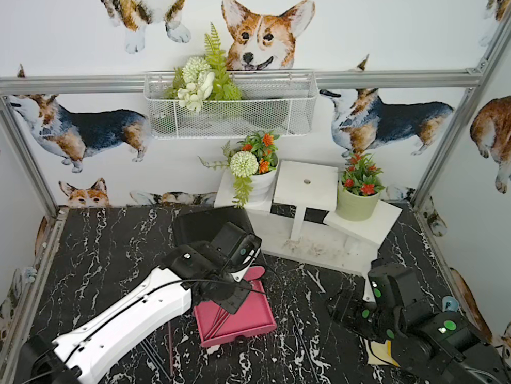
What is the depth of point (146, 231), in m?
1.182
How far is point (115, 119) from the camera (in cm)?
103.0
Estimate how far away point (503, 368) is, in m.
0.491
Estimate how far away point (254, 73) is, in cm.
95.6
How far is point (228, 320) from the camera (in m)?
0.904
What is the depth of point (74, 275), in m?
1.075
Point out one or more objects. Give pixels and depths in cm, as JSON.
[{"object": "green pot red flowers", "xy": [360, 187], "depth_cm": 91.1}, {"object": "green fern with white flowers", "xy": [205, 78], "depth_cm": 79.7}, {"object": "white pot orange flowers", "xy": [252, 163], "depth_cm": 88.2}, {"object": "white wooden stand", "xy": [301, 221], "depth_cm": 107.6}, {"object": "white wire basket", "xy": [268, 97], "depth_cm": 95.6}]
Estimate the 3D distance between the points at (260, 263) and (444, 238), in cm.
65.9
